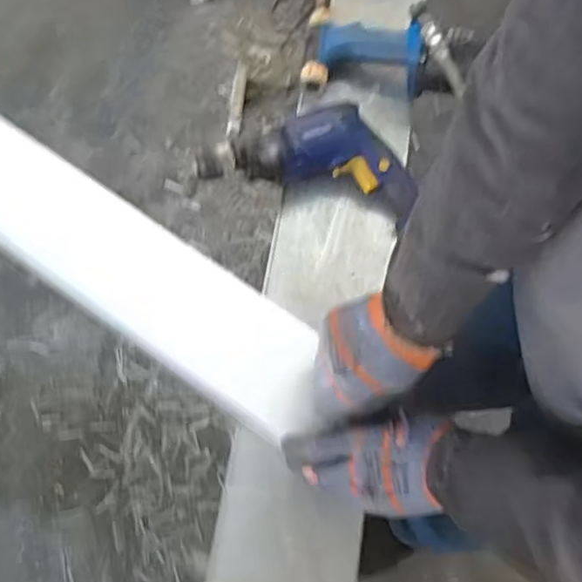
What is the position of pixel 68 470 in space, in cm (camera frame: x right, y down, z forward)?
(-46.2, 37.4, 127.0)

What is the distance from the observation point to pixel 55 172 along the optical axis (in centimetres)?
69.4

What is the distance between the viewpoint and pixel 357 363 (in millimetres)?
531

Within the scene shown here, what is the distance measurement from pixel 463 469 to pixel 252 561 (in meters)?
0.241

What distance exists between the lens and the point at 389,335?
53.9cm

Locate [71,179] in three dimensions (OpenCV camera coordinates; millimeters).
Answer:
(-240, -117, 691)

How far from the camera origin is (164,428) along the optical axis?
1306mm

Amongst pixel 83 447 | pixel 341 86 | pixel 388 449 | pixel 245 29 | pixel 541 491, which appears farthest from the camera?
pixel 245 29

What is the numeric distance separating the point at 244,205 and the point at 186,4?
62.4 centimetres

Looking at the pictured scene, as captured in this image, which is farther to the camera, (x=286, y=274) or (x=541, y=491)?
(x=286, y=274)

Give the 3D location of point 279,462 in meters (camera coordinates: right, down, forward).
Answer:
(-0.015, 0.190, 0.693)

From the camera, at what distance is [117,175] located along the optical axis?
1.566 meters

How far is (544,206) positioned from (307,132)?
0.384 meters

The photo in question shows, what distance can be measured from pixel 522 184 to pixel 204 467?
39.45 inches

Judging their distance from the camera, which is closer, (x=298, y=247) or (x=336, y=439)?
(x=336, y=439)

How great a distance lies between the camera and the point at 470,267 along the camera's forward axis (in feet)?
1.606

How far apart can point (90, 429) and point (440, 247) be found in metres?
1.034

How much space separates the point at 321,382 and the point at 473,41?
0.487m

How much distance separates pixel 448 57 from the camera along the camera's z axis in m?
0.810

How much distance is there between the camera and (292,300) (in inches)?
30.71

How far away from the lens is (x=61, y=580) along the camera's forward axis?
117.9cm

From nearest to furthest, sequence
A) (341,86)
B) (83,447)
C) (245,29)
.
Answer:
(341,86), (83,447), (245,29)
